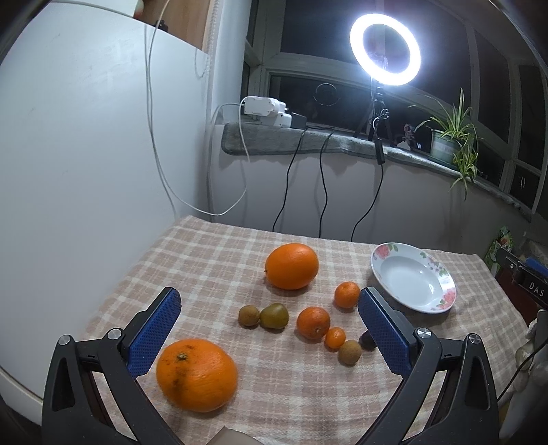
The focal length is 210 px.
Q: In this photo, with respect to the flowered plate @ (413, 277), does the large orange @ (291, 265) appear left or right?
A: Left
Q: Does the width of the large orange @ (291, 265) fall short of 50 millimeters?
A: No
